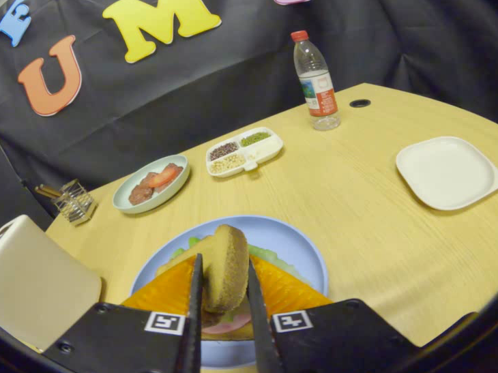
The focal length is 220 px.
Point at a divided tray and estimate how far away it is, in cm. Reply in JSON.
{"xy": [244, 152], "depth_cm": 45.1}
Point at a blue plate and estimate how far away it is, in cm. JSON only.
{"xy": [294, 244], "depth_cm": 19.7}
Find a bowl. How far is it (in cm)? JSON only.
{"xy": [150, 185], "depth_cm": 47.2}
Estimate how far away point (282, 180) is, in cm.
34.2
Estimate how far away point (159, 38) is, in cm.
60.1
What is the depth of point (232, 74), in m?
0.684
